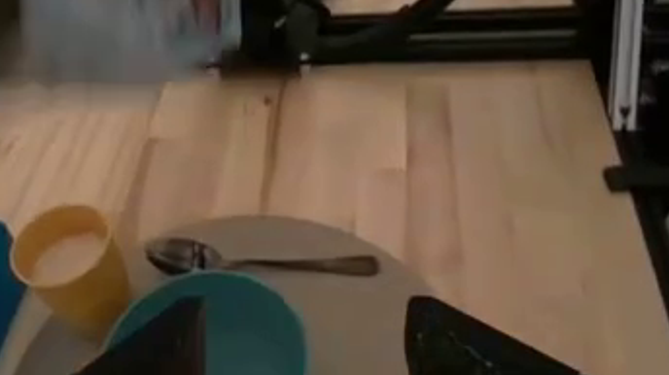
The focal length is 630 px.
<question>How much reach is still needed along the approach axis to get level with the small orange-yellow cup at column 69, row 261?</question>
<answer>36.0 centimetres.</answer>
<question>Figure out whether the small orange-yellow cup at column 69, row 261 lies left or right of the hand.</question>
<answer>Left.</answer>
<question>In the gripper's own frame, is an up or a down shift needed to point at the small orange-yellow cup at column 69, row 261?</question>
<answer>Down.</answer>
